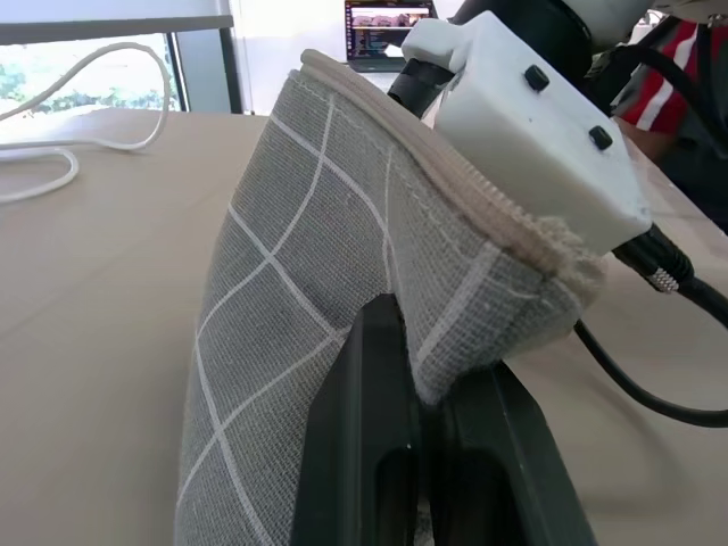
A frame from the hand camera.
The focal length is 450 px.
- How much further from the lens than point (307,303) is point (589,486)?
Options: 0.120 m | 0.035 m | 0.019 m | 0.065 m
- 0.035 m
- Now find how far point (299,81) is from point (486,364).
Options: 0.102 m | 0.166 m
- 0.102 m
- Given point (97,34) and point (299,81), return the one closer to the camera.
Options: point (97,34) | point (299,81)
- point (299,81)
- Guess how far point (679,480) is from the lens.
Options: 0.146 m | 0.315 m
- 0.146 m
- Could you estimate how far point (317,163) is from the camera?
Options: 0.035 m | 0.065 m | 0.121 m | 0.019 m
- 0.121 m
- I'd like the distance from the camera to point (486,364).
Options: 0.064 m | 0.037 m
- 0.064 m
